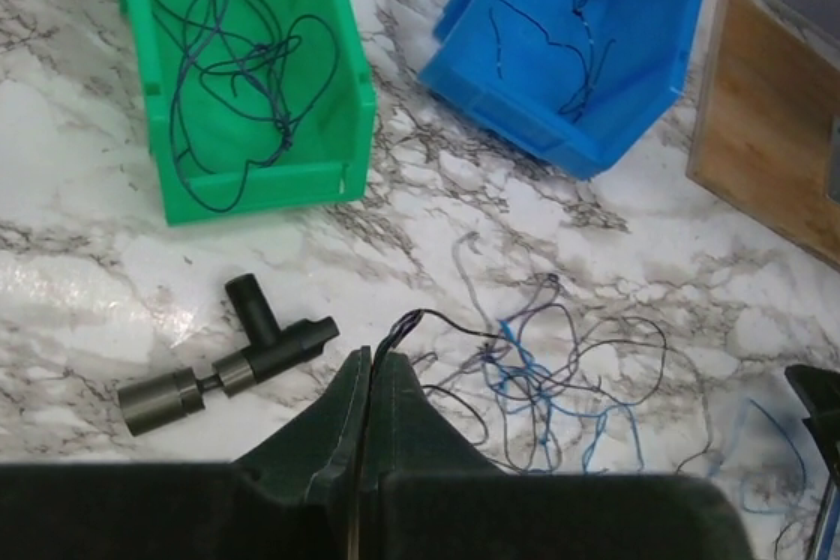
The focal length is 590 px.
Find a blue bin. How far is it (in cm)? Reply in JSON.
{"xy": [567, 26], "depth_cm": 50.1}
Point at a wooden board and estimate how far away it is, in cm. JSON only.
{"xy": [773, 96], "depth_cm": 58.9}
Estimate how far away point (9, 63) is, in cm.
33.3
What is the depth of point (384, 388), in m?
0.113
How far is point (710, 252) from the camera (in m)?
0.538
